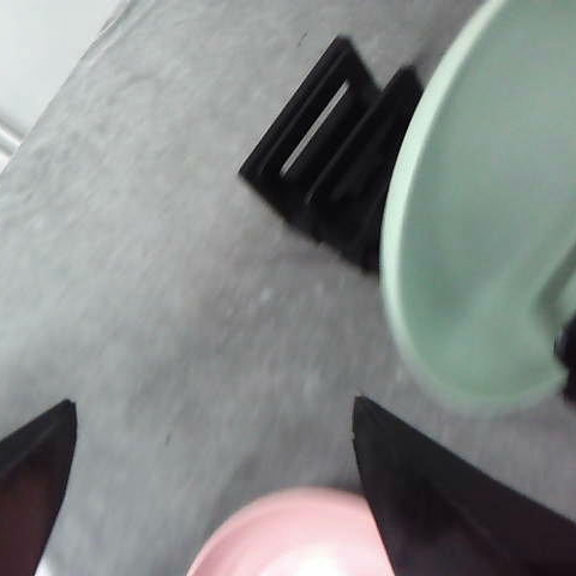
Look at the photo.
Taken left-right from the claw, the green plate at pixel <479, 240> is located 11.7 cm right.
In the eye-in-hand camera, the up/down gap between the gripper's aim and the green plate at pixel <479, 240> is 0.4 cm up.
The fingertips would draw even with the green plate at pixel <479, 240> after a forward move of 12.7 cm.
